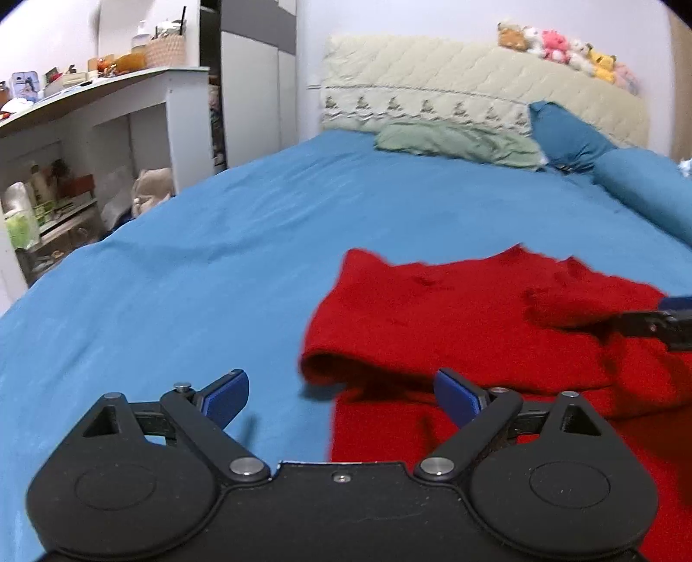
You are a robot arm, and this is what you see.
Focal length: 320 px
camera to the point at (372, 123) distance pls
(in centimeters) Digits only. 137.5
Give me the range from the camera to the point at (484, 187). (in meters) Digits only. 0.659
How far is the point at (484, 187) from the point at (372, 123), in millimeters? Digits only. 942
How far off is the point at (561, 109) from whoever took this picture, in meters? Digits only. 1.006
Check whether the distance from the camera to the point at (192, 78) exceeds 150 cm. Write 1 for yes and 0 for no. 0
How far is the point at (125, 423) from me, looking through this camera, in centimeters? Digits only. 6.9
